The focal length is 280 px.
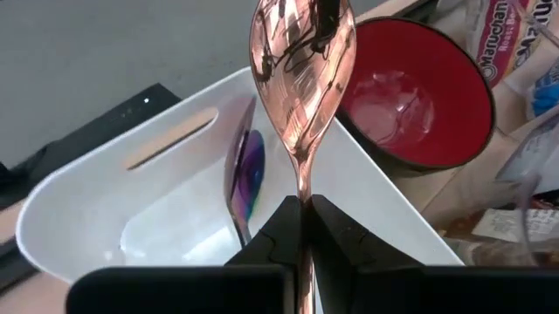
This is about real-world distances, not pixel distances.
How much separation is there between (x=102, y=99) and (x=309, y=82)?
124.7 centimetres

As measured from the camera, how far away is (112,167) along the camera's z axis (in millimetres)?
127

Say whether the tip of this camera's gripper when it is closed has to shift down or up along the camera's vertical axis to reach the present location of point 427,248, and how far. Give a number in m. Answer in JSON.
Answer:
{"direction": "down", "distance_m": 0.023}

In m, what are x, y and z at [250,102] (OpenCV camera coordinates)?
(-0.018, -0.033, 0.162)

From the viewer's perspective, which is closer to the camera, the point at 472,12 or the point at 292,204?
the point at 292,204

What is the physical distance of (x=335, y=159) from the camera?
6.16 inches

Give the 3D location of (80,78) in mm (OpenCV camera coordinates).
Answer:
(-806, -326, 1127)

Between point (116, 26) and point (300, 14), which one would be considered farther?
point (116, 26)

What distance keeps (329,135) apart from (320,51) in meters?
0.054

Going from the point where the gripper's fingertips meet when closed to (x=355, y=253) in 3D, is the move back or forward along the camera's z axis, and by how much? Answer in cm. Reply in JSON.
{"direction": "back", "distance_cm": 4.6}

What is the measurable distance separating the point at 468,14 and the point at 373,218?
233 mm

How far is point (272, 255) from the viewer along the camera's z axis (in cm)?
6.2

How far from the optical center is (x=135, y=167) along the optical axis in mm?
137

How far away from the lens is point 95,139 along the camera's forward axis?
1.804 ft

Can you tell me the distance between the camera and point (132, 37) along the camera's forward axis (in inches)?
48.61

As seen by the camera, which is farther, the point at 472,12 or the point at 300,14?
the point at 472,12

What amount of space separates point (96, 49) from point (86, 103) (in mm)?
266

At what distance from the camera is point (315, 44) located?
0.347ft

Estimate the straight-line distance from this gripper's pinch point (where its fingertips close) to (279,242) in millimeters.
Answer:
43

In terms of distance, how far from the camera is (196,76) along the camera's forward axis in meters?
1.209

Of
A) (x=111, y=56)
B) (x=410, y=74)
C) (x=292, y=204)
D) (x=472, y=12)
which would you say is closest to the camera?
(x=292, y=204)

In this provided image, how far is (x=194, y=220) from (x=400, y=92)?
0.576 feet

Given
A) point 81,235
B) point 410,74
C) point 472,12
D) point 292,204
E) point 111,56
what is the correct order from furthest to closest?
point 111,56 → point 472,12 → point 410,74 → point 81,235 → point 292,204

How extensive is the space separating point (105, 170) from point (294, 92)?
0.296ft

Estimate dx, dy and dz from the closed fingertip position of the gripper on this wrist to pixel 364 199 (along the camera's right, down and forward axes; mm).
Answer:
(35, 2, 43)

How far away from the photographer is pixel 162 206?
0.186 meters

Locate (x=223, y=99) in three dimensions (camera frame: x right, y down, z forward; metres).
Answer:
(-0.030, -0.031, 0.147)
